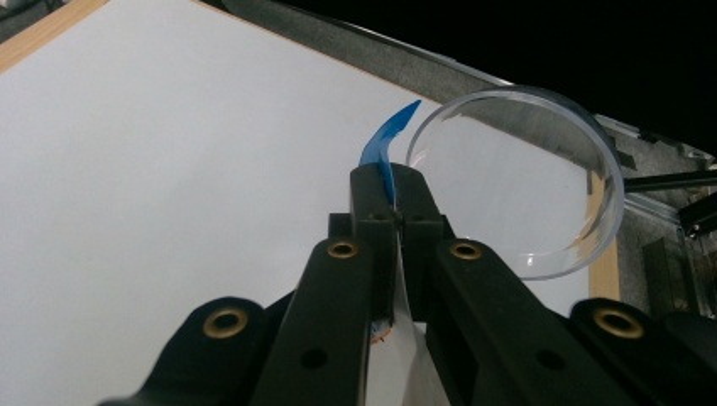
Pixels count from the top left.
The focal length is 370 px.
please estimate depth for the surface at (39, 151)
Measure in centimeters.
26.3
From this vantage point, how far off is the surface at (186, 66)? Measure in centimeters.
33.3
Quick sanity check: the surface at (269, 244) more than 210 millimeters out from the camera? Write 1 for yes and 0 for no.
1
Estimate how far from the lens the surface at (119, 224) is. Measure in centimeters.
24.9
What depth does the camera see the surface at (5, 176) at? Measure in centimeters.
24.9
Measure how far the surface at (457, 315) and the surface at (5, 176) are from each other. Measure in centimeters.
31.8
